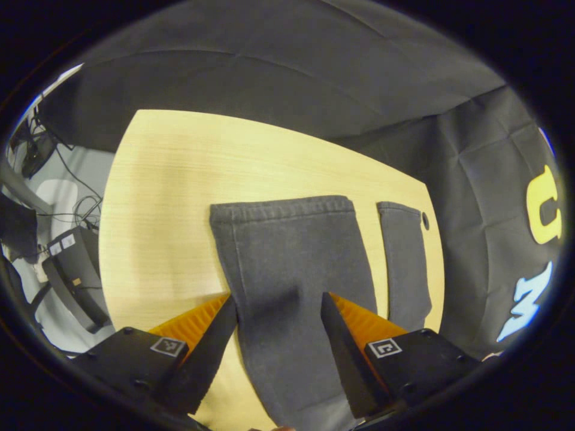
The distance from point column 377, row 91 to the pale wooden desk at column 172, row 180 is 34.6 in.
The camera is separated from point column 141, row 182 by 5.5 in.
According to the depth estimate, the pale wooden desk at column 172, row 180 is 6.2 in from the camera.
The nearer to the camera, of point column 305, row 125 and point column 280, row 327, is point column 280, row 327.
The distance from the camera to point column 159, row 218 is 5.5 in.
